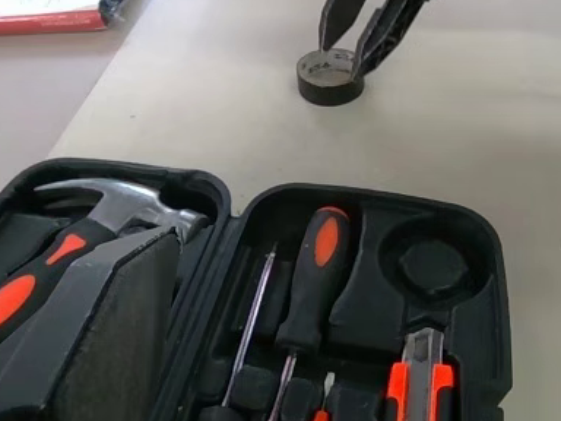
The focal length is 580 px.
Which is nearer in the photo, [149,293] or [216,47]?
[149,293]

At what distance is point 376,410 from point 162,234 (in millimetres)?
173

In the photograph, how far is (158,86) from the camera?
0.43 meters

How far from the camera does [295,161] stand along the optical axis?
1.190 ft

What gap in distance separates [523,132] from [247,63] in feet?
0.68

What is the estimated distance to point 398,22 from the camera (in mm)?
359

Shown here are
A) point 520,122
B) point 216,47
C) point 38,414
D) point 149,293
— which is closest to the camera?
point 38,414

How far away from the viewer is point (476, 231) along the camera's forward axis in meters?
0.29

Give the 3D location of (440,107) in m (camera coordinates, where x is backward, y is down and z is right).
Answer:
(-0.377, -0.069, 0.107)

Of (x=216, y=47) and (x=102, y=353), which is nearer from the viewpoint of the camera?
(x=102, y=353)

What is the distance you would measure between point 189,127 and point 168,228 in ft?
1.01

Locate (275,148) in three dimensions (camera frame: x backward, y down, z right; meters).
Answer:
(-0.373, -0.040, -0.003)

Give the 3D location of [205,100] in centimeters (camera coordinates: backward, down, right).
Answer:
(-41.4, -7.8, -5.2)

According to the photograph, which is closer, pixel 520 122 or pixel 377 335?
pixel 377 335

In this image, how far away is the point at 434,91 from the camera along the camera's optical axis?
1.277 feet

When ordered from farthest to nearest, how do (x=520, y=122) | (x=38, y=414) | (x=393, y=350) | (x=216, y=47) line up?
(x=216, y=47) > (x=520, y=122) > (x=393, y=350) > (x=38, y=414)

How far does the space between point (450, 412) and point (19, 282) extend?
0.21m

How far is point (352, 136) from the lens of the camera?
373mm

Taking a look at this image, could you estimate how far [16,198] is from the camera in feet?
1.11

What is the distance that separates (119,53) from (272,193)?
0.758 feet

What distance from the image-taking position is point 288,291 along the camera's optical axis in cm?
28.8

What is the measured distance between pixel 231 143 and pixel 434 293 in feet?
0.56

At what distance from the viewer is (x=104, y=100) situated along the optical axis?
429mm
